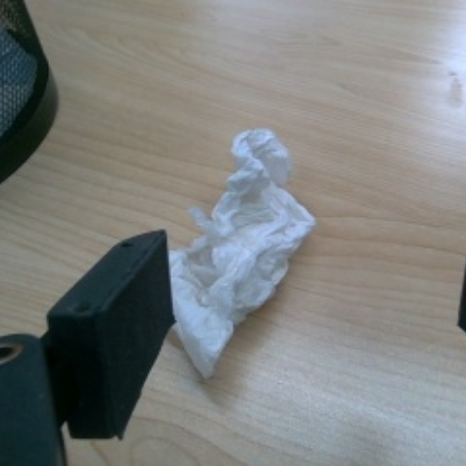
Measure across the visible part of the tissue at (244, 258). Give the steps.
True size ≈ 3.9 cm
Endpoints: (202, 234), (281, 279)
Apparent size = √((281 - 202)² + (279 - 234)²) = 91 px
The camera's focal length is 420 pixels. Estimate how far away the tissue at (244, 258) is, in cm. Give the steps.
Distance from the camera = focal length × true size / apparent size = 420 × 3.9 / 91 = 18.0 cm
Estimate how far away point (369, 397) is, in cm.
15.1
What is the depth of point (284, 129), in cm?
24.3
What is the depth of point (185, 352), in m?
0.161
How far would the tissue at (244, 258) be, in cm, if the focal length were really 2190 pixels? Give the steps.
Distance from the camera = focal length × true size / apparent size = 2190 × 3.9 / 91 = 93.9 cm
